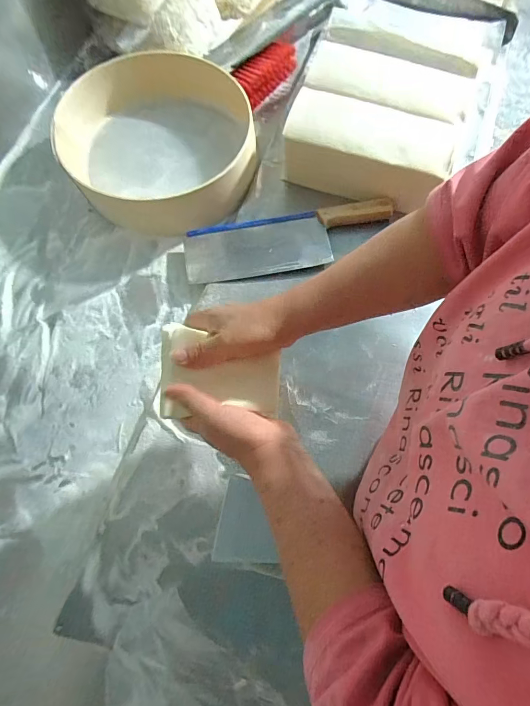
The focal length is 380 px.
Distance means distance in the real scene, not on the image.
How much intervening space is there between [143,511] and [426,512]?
0.375 metres

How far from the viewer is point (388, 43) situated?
61.4cm

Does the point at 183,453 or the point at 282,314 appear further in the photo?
the point at 183,453

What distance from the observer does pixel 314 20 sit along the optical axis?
786mm

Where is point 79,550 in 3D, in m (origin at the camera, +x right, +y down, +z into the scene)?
(-0.212, 0.241, 0.482)

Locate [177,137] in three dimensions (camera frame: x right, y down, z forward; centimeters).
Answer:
(-13.2, -35.8, 72.0)

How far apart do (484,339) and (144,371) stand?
46.3 centimetres

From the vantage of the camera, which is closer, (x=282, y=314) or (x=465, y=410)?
(x=465, y=410)

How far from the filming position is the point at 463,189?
294 mm

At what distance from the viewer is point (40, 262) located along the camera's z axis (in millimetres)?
663

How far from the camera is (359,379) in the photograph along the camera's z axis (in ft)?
1.685

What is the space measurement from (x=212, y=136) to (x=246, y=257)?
0.875 feet

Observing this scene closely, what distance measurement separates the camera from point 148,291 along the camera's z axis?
620 millimetres

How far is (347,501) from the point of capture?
17.72 inches

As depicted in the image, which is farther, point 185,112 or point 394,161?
point 185,112

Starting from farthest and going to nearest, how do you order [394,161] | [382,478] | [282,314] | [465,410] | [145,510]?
[394,161] > [145,510] > [282,314] > [382,478] > [465,410]

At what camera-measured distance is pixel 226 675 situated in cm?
39.7

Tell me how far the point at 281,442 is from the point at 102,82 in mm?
671

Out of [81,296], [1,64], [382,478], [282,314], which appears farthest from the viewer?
[1,64]

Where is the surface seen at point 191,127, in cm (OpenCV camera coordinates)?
(-11.0, -37.8, 72.2)

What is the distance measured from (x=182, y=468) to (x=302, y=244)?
36.1 centimetres

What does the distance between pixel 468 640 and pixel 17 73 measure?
95.2 cm

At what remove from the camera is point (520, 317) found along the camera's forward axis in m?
0.195
